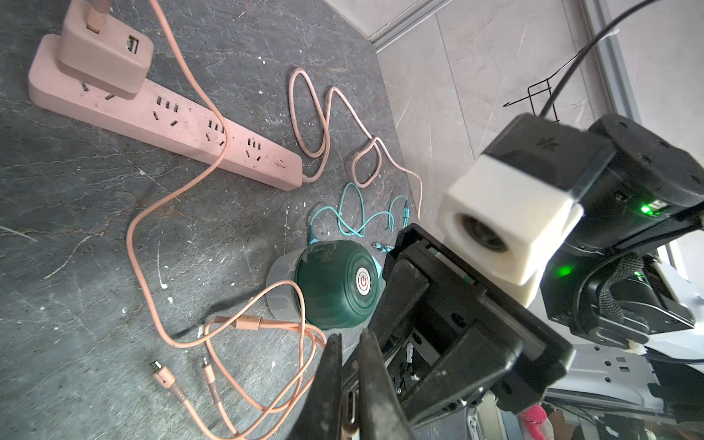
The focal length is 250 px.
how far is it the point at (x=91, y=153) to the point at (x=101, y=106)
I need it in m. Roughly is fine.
0.04 meters
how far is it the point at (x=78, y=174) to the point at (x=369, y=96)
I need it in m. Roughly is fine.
0.57 meters
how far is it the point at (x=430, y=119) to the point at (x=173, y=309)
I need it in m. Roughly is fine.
0.75 meters
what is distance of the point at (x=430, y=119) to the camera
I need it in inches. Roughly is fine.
That's 29 inches.
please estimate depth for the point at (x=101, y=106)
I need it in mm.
181 millimeters or so.
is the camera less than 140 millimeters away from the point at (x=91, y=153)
Nope.
